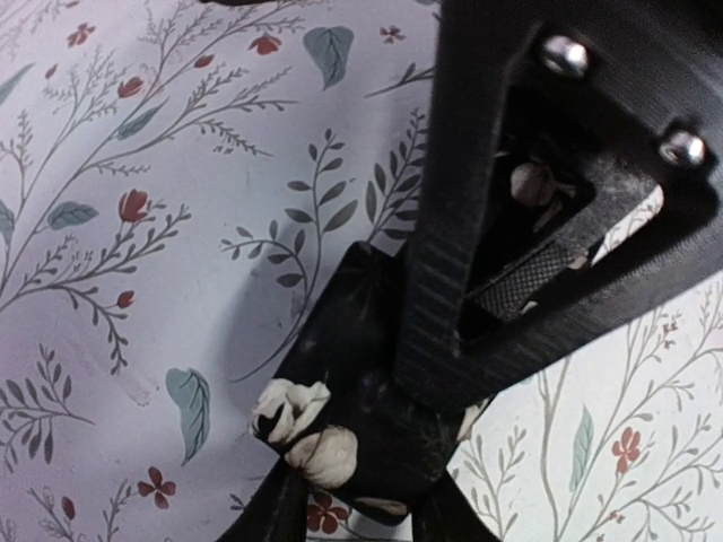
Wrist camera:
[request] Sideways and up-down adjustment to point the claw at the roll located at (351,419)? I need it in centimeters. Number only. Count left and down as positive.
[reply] [+0.2, -2.5]
